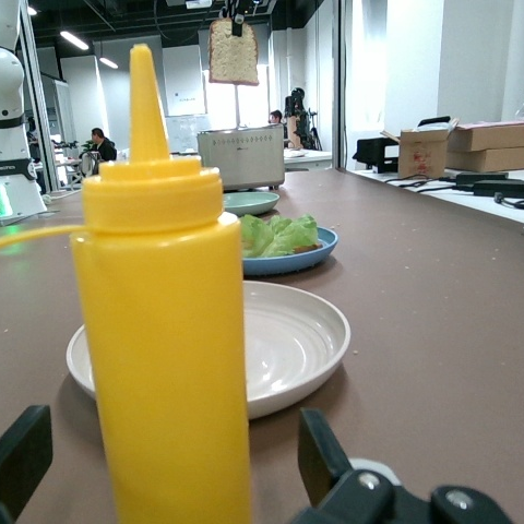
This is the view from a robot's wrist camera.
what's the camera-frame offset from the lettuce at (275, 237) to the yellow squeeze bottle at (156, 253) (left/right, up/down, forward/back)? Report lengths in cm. 9.7 cm to the left / 3.0 cm down / 42.8 cm back.
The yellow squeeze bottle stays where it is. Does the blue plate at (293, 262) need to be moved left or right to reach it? Left.
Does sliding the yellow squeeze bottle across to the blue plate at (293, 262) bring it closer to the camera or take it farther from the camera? Farther.
